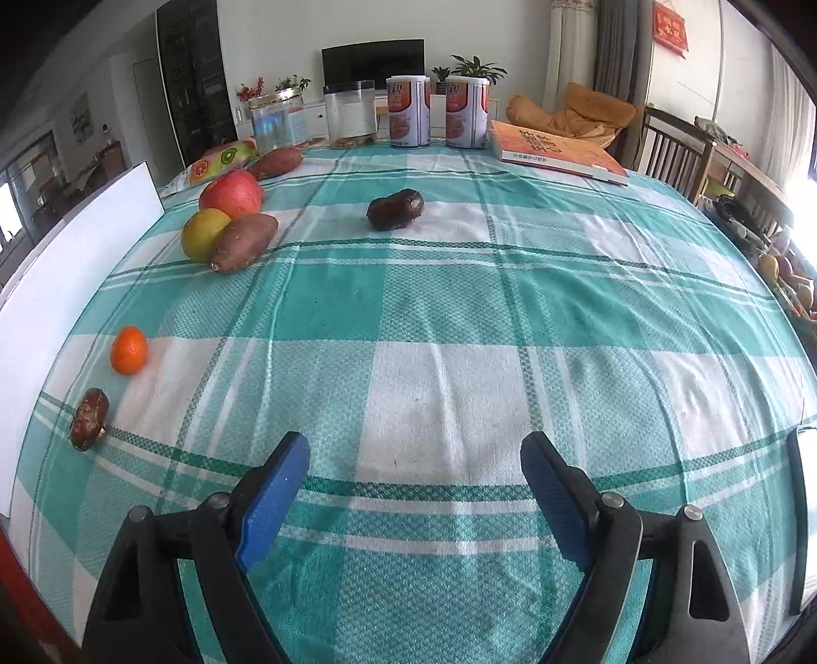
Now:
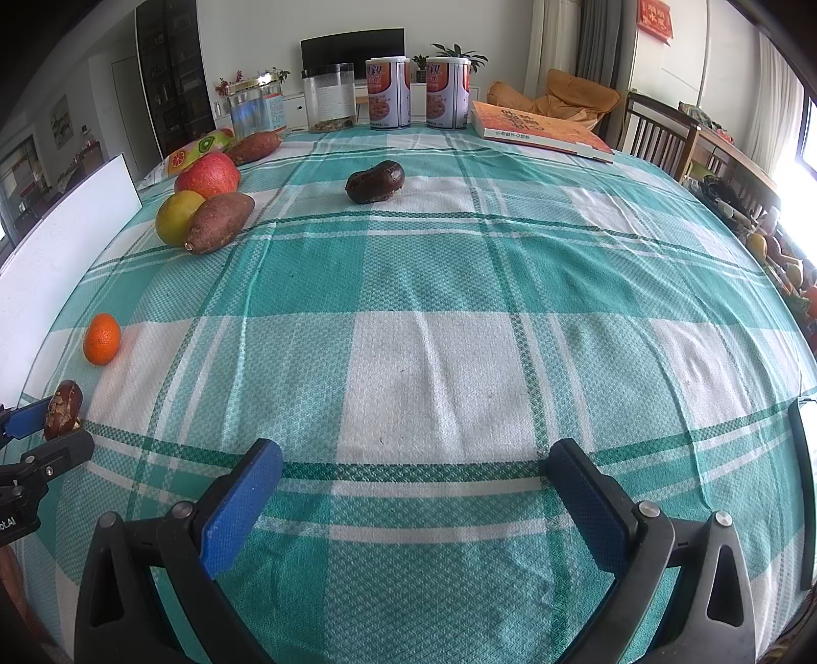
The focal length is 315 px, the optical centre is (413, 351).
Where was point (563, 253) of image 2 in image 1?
[573, 285]
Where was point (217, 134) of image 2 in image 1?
[239, 146]
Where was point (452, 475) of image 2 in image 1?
[457, 495]
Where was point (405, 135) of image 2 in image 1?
[425, 155]
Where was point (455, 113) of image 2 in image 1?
[474, 133]
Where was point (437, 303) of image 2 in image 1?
[451, 335]
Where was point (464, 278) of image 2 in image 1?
[478, 311]
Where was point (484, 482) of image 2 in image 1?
[485, 503]
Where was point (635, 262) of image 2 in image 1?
[642, 293]
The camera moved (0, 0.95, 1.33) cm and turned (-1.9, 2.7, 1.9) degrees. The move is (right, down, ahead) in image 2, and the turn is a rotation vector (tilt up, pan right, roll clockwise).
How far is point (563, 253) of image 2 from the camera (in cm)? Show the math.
Same point in image 1: (573, 285)
Lens distortion: too large to triangulate
Depth ≈ 18.4 cm
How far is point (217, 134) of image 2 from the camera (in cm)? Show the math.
Same point in image 1: (239, 146)
Lens distortion: too large to triangulate
Depth ≈ 36.2 cm
